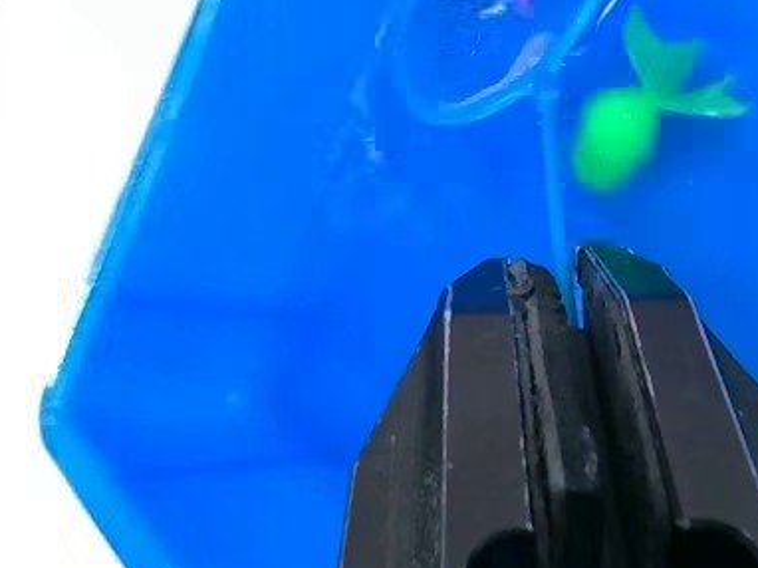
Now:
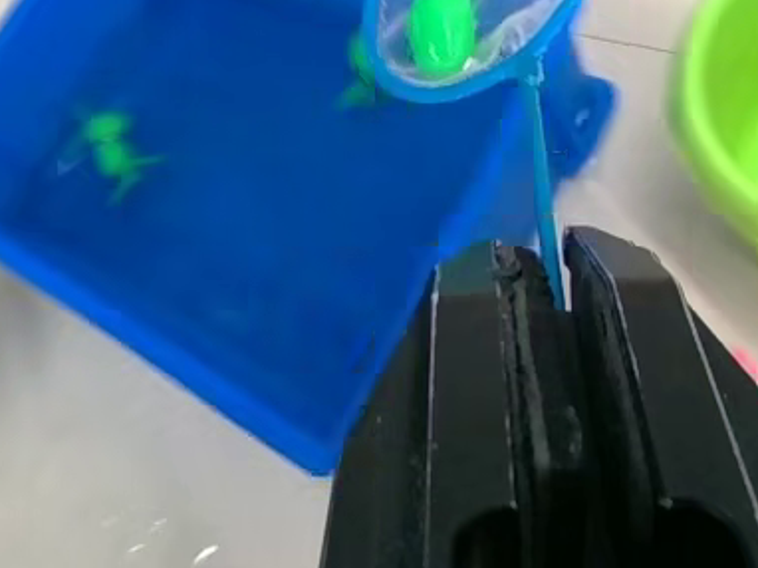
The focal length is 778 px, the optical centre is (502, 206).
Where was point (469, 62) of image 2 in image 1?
moved
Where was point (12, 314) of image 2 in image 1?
hidden
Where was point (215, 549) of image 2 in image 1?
out of view
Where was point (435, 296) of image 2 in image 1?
on the gripper
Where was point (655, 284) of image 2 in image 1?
on the gripper
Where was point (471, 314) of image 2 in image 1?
on the gripper
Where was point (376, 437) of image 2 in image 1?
on the gripper
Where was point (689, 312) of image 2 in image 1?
on the gripper
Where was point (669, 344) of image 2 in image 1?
on the gripper
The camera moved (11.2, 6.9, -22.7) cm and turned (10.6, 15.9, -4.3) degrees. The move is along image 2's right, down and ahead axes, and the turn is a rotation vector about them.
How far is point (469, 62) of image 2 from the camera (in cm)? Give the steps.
Match in image 1: it moved, so can't triangulate
Estimated depth ≈ 17.9 cm
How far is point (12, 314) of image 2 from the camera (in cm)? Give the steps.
Match in image 1: hidden, so can't triangulate
Estimated depth ≈ 43.6 cm
